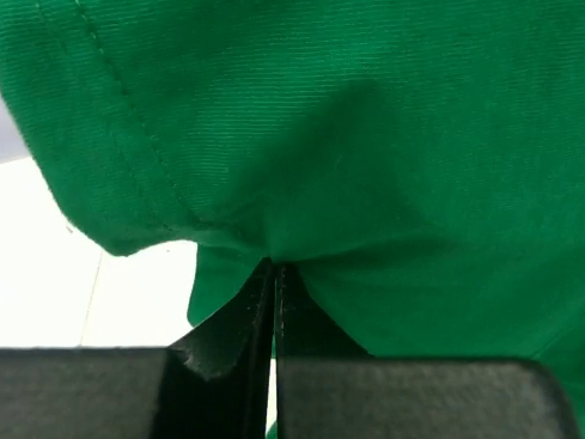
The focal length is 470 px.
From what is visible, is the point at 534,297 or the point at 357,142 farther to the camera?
the point at 534,297

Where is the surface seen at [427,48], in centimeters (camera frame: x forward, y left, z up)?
(10.2, -3.0, 3.8)

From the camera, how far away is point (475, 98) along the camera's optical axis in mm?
109

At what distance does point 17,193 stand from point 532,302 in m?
0.53

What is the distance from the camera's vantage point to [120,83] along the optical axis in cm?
9.8

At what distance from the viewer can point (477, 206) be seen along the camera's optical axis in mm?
125

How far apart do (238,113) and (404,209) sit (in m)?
0.05

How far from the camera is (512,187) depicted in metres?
0.12

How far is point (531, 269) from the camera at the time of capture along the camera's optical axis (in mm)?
143

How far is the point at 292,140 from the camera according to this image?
0.11 meters

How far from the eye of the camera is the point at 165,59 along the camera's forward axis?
0.320ft

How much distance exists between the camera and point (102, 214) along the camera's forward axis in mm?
114

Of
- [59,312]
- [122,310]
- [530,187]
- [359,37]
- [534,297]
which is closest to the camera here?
[359,37]

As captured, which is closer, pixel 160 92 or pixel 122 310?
pixel 160 92

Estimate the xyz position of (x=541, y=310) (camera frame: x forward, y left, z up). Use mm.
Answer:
(154, -83, -30)

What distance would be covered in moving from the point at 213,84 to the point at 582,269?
125 millimetres

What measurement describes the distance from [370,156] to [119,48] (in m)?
0.06

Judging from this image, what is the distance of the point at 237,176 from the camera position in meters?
0.11

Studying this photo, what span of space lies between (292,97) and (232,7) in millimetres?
22

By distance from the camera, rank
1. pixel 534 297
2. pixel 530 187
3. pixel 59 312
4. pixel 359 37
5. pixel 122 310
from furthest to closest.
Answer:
pixel 122 310 → pixel 59 312 → pixel 534 297 → pixel 530 187 → pixel 359 37

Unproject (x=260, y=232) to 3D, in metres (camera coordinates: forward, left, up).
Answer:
(0.129, 0.009, -0.004)
